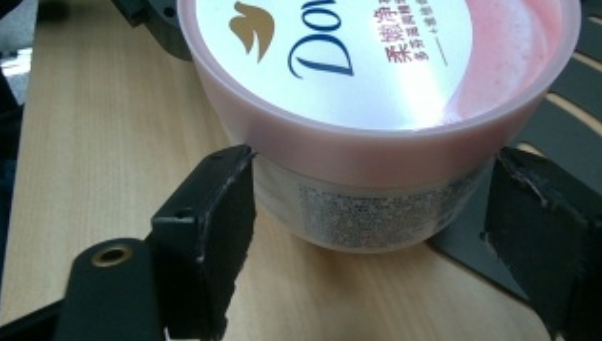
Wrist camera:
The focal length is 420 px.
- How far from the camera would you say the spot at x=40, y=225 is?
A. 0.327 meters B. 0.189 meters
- B. 0.189 meters
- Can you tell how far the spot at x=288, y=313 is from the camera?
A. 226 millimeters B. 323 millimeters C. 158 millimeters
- C. 158 millimeters
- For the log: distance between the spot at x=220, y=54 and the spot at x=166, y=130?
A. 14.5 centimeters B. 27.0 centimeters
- A. 14.5 centimeters
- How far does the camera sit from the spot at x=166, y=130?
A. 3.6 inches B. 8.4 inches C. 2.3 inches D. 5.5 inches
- B. 8.4 inches
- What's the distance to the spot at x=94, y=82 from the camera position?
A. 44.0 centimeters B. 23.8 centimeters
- B. 23.8 centimeters
